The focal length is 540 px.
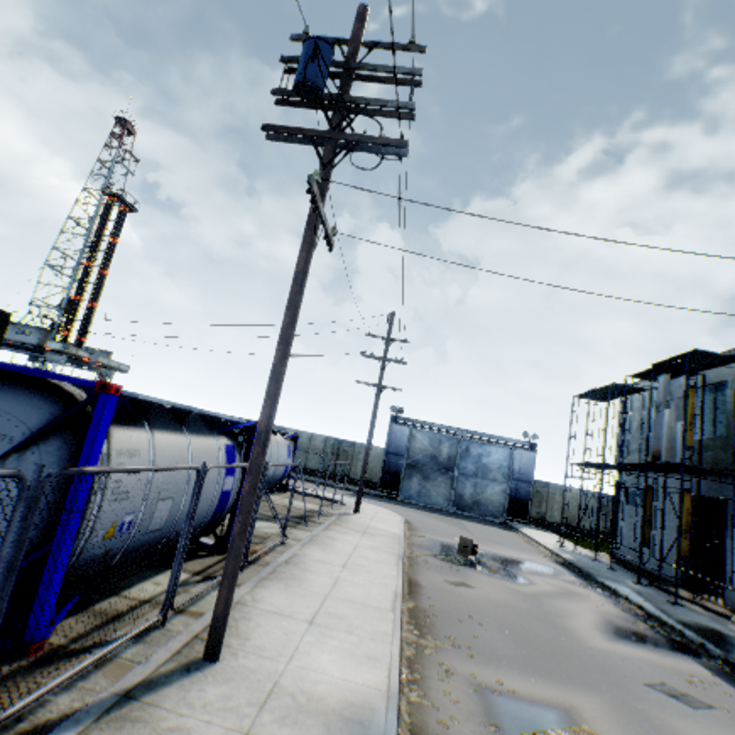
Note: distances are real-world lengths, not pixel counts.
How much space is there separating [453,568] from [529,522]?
2694cm

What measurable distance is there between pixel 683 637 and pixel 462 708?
419 inches

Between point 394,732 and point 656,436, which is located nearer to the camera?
point 394,732

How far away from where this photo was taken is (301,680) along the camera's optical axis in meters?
7.15

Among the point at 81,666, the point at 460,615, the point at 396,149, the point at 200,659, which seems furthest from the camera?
the point at 460,615

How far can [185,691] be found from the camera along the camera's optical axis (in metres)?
6.17

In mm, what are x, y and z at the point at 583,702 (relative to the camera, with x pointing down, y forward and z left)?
(5166, 9293, -3353)

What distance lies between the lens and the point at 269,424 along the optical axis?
7.48 meters

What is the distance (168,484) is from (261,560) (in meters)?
4.83

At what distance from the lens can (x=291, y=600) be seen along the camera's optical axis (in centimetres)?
1032

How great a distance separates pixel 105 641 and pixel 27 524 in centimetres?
325

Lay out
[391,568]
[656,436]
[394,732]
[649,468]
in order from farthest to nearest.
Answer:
[649,468] > [656,436] > [391,568] > [394,732]

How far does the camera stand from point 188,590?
376 inches

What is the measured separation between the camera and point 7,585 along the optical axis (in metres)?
4.37

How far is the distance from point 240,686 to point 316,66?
8.30 metres

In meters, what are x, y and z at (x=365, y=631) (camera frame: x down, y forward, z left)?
(4.33, 9.59, 0.07)

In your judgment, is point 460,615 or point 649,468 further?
point 649,468

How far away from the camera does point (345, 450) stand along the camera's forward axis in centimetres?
4487

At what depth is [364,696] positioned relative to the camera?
7.10m

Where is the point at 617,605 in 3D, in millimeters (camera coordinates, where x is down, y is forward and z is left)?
(7404, 18496, -7860)

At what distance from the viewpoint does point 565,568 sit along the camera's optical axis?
2466cm

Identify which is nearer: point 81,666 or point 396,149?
point 81,666

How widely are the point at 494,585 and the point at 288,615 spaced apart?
31.6 feet
